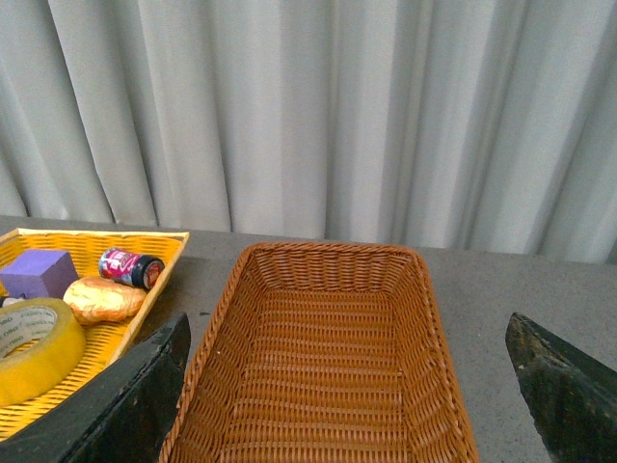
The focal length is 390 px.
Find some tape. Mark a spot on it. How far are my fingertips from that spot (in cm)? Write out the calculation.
Where the fingertips would meet: pixel (339, 322), depth ≈ 10.0 cm
Tape: pixel (34, 350), depth ≈ 39.0 cm
Forward = object depth - fingertip depth = 39.0 - 10.0 = 29.0 cm
Right of the fingertips ≈ -29.0 cm
Down from the fingertips ≈ 9.5 cm
Straight-line distance = sqrt(forward^2 + right^2 + down^2) = sqrt(29.0^2 + (-29.0)^2 + 9.5^2) = 42.1 cm
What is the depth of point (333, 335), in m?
0.46
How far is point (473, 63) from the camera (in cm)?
51.4
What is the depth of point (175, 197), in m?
0.66
